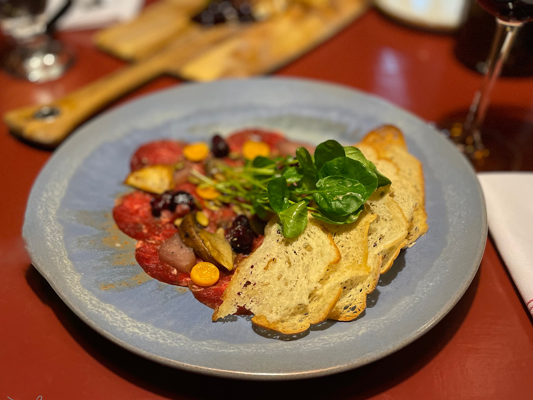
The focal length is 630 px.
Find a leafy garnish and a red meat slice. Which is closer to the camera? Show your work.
Leafy garnish: at (301, 186), depth ≈ 35.7 cm
Red meat slice: at (142, 218), depth ≈ 39.8 cm
Depths: 35.7 < 39.8
Closer to the camera: leafy garnish
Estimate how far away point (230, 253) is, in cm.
36.6
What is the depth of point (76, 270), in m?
0.345
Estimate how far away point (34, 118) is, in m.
0.491
